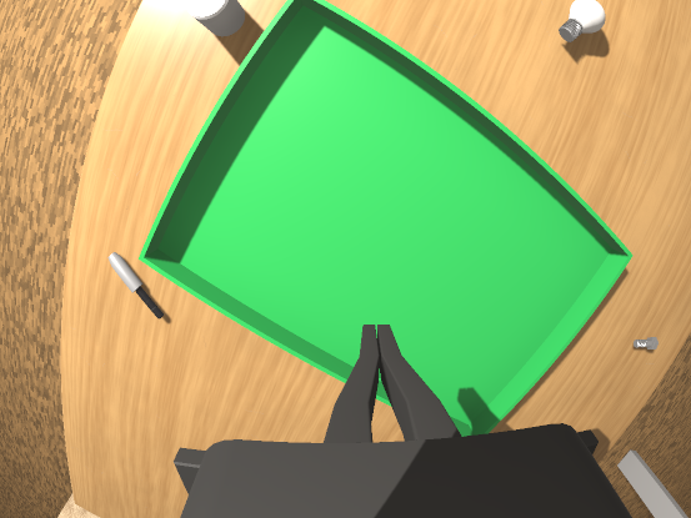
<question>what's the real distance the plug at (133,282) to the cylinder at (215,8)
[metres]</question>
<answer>0.203 m.</answer>
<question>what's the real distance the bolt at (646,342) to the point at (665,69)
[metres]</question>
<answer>0.262 m.</answer>
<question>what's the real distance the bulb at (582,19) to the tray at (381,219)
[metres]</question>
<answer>0.212 m.</answer>
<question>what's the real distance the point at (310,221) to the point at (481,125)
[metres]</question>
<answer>0.136 m.</answer>
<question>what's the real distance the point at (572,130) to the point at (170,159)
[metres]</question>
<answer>0.298 m.</answer>
